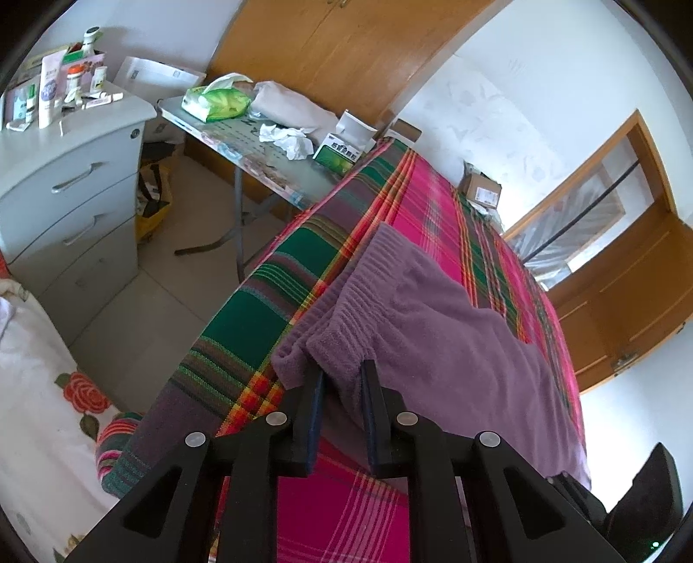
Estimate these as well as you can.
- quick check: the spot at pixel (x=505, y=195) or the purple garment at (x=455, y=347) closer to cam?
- the purple garment at (x=455, y=347)
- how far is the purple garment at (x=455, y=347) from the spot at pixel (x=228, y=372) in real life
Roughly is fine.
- 15 cm
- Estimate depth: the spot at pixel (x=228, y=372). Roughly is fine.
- 11 cm
